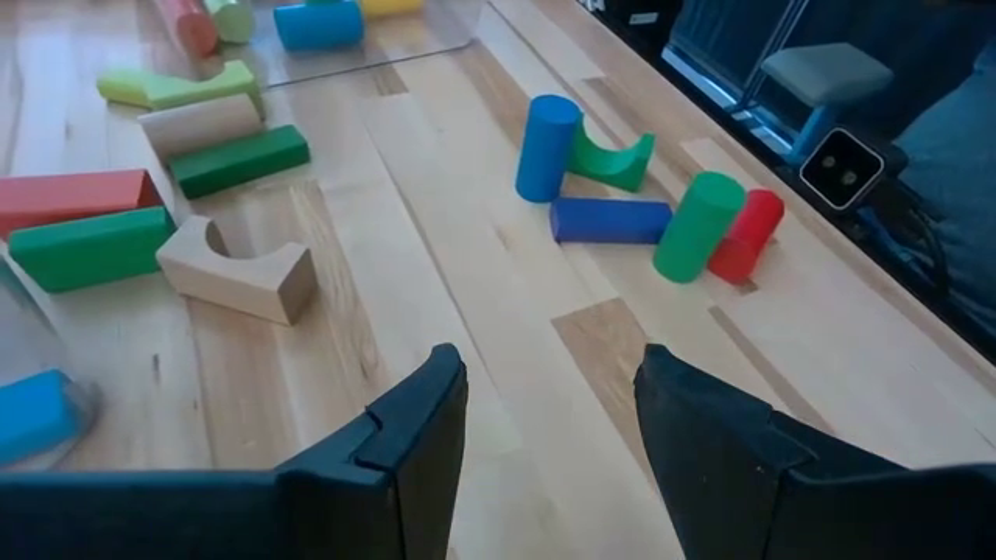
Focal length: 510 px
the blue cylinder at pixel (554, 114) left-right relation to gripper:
right
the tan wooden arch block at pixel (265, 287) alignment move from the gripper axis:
left: 11.6 centimeters and down: 2.1 centimeters
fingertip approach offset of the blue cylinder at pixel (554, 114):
20.1 centimeters
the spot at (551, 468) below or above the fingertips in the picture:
below
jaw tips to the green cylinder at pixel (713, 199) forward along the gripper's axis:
15.9 centimeters
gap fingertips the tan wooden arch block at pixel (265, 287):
16.2 centimeters
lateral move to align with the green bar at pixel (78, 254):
left: 20.5 centimeters
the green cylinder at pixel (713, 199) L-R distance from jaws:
right: 9.7 centimeters
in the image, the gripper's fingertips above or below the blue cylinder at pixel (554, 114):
below
